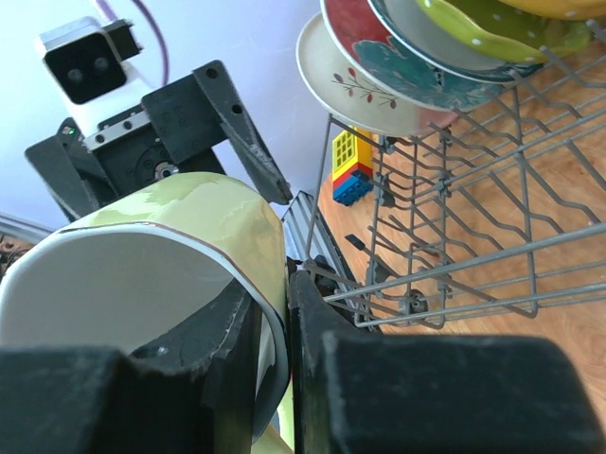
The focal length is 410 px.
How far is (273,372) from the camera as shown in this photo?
0.118 meters

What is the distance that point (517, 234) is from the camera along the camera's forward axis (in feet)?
1.309

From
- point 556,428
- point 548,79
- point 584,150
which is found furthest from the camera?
point 548,79

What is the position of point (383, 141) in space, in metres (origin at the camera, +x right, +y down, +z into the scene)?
(0.099, -0.106, 0.504)

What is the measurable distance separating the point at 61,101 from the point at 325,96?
0.492m

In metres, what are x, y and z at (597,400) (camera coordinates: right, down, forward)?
(0.213, 0.126, 0.298)

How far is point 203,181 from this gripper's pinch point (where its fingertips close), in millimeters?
45

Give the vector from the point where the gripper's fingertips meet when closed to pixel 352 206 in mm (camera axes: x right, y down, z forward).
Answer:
(91, -50, 521)

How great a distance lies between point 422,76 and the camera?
418 millimetres

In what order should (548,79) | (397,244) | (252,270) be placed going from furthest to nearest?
1. (397,244)
2. (548,79)
3. (252,270)

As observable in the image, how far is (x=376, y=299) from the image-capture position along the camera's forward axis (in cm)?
53.4

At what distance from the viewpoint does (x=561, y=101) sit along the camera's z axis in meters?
0.408

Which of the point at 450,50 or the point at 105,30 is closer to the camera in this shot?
the point at 105,30

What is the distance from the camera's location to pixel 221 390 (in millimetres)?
70

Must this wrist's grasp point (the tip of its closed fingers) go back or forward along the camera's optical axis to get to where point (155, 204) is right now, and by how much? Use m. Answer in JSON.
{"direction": "back", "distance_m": 0.026}

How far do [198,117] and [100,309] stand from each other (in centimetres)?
16.9

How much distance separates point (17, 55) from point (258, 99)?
39.0 centimetres

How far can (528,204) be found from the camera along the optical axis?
401mm

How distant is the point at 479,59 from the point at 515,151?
9.4 cm

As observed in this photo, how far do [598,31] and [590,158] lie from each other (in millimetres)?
106

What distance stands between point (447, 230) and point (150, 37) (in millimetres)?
551

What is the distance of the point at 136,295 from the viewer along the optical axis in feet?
0.514

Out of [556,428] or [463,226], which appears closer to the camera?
[556,428]

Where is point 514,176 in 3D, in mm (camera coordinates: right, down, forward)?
(218, -52, 423)

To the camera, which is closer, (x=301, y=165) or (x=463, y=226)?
(x=463, y=226)

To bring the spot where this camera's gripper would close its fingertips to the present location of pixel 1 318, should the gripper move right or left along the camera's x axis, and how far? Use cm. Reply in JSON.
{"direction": "left", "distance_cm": 7.5}

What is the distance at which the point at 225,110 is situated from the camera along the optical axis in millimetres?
261
